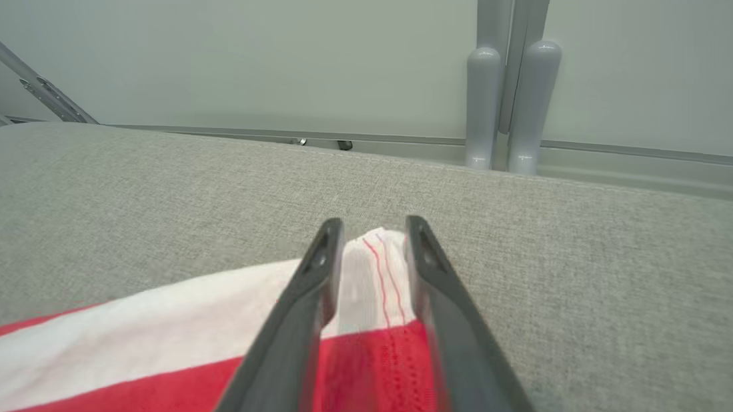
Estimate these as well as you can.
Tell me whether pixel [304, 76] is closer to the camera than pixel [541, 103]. Nope
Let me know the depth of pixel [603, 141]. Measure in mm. From the look of it, pixel [603, 141] is 448 millimeters from the camera.
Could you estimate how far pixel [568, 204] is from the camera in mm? The range from the camera to pixel [568, 204] is 142 millimeters.
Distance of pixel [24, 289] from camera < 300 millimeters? Yep
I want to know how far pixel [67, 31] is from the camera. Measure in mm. Seen from the camera, pixel [67, 31] lies at a depth of 534 millimeters.
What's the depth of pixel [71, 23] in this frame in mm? Pixel [71, 23] has a depth from the camera of 518 millimeters.
